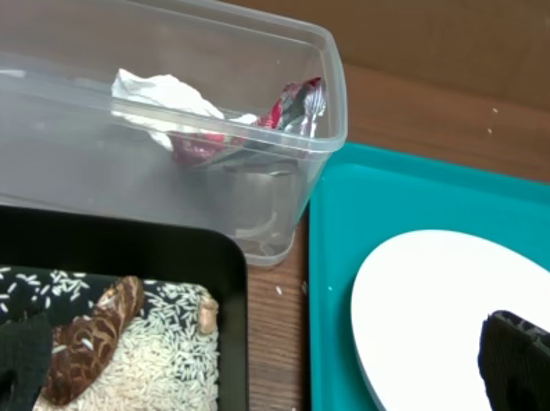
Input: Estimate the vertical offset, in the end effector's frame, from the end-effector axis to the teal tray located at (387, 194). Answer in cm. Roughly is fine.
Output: down by 12 centimeters
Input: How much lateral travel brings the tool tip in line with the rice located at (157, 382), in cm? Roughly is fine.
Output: left by 5 centimeters
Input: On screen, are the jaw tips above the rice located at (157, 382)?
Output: yep
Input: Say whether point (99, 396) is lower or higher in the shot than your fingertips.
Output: lower
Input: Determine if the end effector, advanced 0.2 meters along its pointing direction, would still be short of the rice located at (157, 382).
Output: nope
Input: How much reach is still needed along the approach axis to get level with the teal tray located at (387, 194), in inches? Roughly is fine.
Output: roughly 11 inches
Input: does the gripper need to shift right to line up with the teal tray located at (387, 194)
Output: yep
